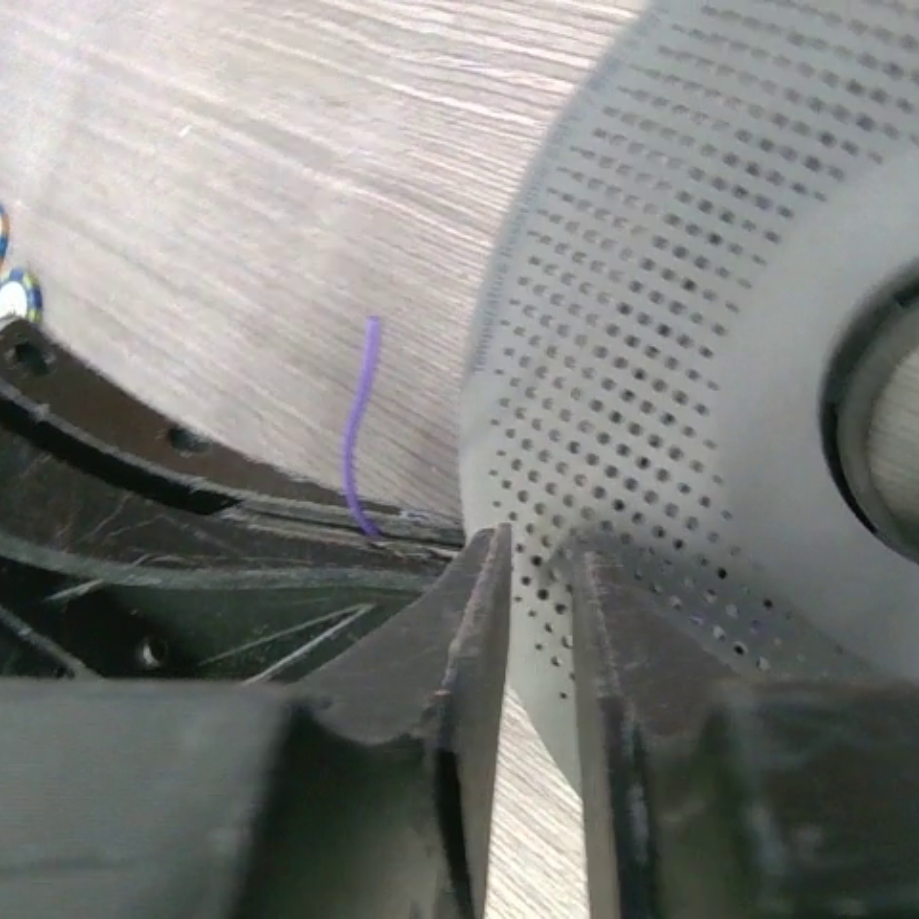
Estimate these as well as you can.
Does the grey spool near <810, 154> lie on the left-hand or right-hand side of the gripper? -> right
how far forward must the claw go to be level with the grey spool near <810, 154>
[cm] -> 5.0
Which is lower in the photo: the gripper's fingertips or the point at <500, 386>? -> the gripper's fingertips
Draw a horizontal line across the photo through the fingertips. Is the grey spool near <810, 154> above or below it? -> above
